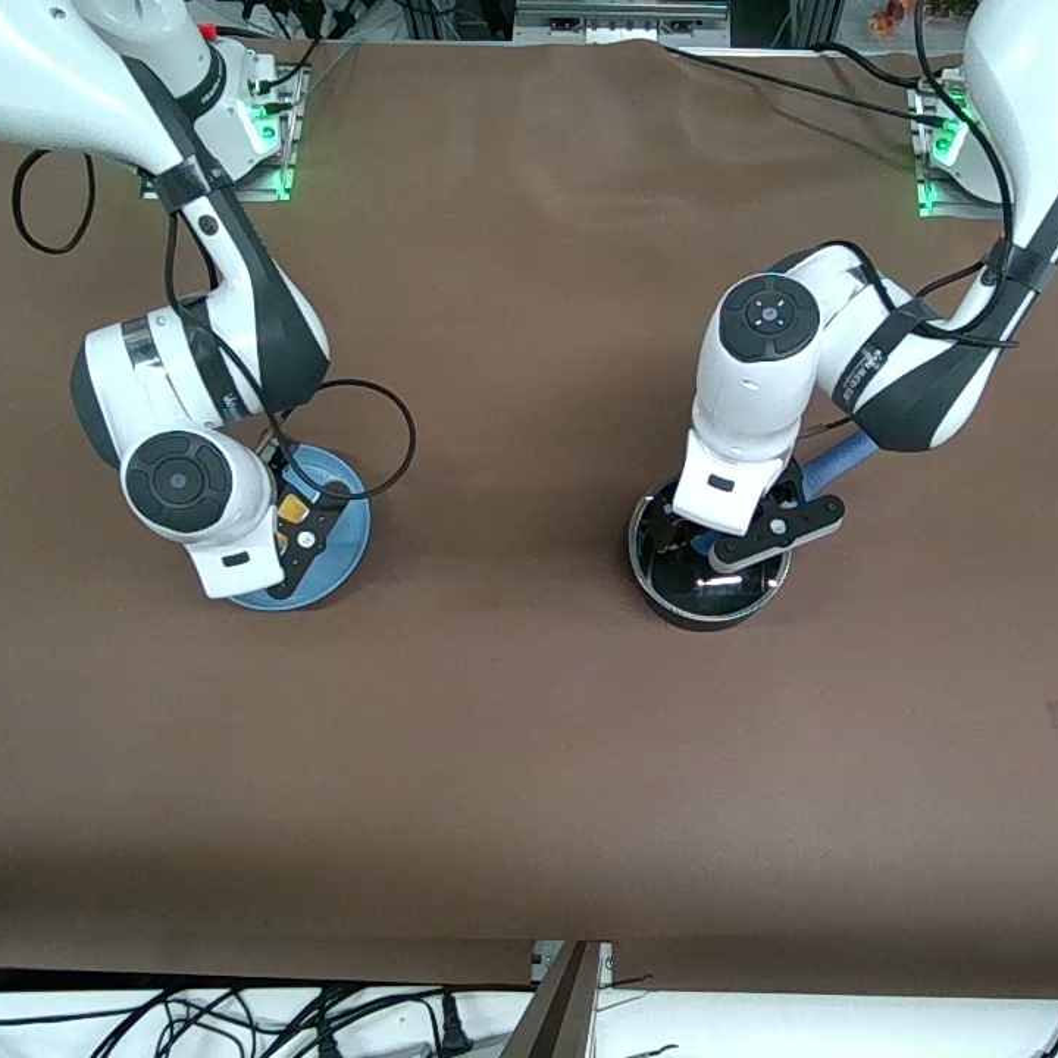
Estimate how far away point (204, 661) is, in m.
1.06
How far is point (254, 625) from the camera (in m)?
1.07
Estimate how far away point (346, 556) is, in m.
1.09
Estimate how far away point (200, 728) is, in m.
1.03
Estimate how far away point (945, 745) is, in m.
1.03
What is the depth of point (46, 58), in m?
0.60
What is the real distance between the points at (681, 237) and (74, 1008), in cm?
109.5
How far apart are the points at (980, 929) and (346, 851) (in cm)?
65.4
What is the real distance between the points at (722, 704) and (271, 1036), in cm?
56.2
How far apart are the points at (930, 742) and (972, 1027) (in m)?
0.28
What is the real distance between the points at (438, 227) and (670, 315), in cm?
32.6
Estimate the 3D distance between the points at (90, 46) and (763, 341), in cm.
48.0
